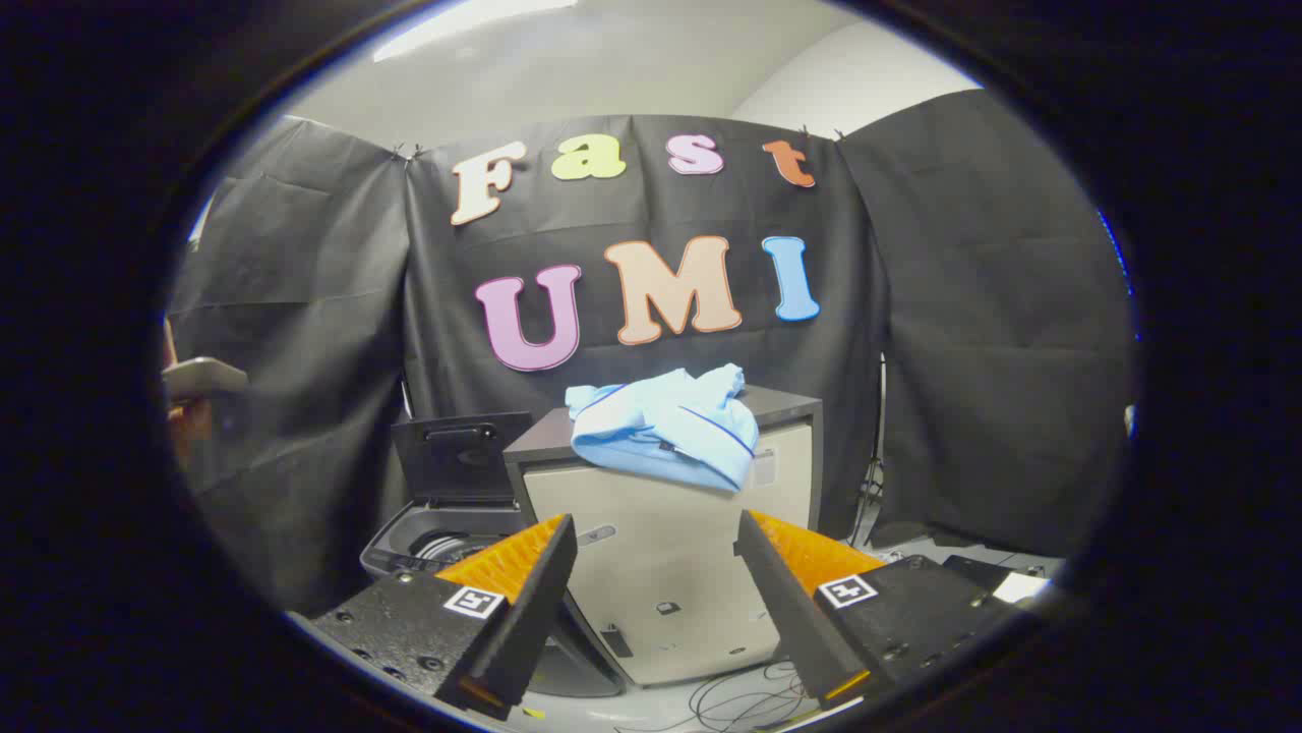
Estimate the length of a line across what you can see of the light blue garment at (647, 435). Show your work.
Real size ≈ 18.3 cm
Edge pixels: (572, 443), (756, 425)
Apparent size = √((756 − 572)² + (443 − 425)²) = 185 px
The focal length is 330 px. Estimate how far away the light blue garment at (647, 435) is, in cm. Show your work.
Depth = focal length × real size ÷ apparent size = 330 × 18.3 ÷ 185 = 32.6 cm
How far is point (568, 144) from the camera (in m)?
0.751
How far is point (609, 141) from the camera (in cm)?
76.7
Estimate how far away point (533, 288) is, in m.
0.808
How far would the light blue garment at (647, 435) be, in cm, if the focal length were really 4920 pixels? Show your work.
Depth = focal length × real size ÷ apparent size = 4920 × 18.3 ÷ 185 = 486.7 cm
